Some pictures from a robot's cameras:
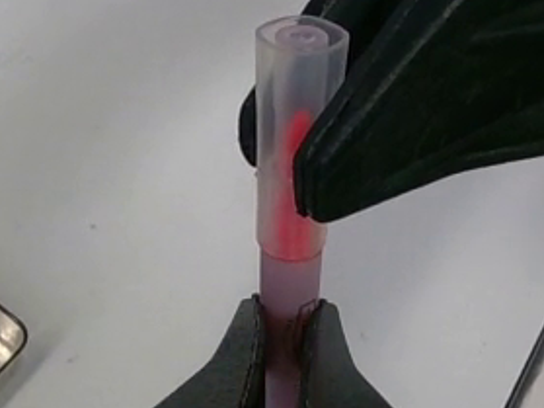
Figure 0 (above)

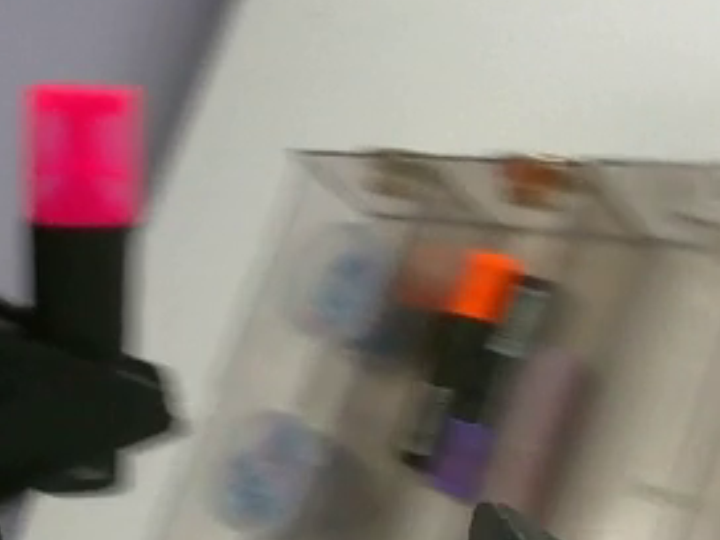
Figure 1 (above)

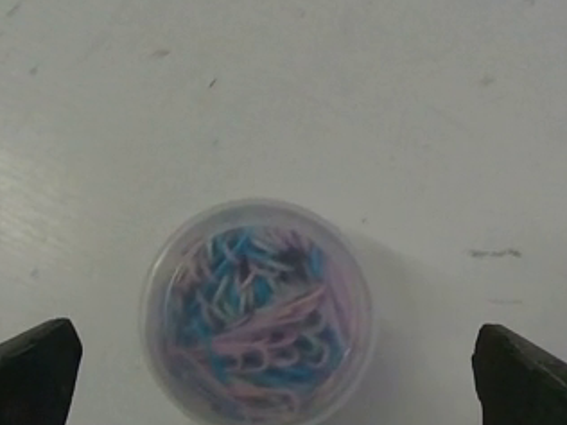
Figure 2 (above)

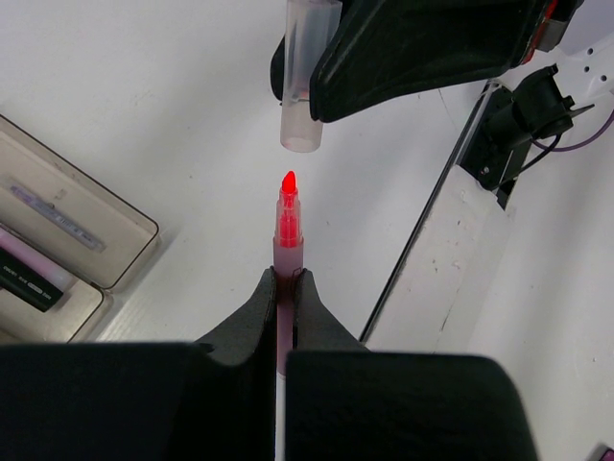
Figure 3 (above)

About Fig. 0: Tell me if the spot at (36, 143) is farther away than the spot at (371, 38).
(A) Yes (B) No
A
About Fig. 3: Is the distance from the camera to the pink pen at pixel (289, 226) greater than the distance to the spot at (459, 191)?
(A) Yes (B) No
B
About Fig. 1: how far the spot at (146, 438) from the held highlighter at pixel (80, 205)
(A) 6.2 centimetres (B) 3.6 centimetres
A
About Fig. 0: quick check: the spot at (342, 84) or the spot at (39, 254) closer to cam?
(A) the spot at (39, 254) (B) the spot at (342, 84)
B
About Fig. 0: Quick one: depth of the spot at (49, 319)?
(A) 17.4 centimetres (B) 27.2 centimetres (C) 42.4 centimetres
C
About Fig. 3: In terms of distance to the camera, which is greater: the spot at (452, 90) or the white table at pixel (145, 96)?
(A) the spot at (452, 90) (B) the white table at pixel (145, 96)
A
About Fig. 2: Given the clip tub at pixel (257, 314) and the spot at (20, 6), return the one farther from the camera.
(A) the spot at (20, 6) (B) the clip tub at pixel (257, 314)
A
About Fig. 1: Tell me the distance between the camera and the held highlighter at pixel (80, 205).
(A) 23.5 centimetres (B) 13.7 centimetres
A
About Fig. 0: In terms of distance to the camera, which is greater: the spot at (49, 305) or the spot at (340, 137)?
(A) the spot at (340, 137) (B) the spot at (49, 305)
B
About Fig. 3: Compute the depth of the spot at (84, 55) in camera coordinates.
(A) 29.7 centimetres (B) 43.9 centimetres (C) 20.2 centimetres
B
